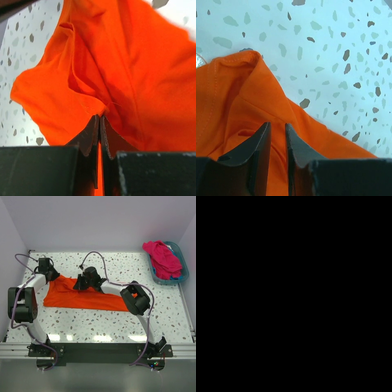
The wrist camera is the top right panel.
the orange cloth at (235, 90) distance from fingertips:
0.073 m
